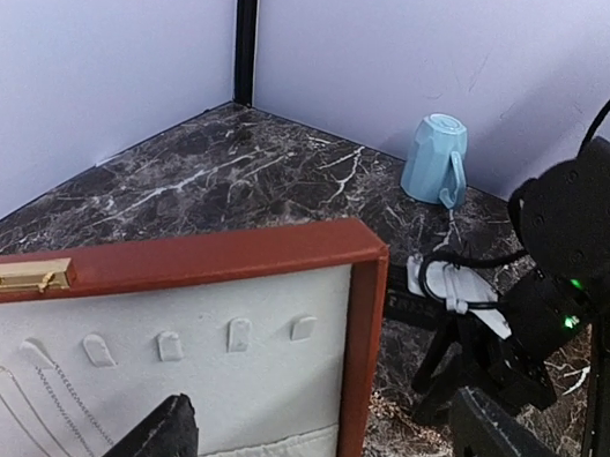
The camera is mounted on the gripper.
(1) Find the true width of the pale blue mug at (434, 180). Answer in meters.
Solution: ~0.075 meters
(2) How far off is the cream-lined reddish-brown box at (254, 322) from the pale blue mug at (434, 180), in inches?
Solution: ~17.1 inches
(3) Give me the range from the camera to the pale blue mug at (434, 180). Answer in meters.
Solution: ~0.526 meters
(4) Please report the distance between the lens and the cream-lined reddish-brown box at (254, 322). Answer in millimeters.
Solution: ~140 millimeters
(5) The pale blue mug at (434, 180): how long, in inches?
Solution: ~4.8 inches
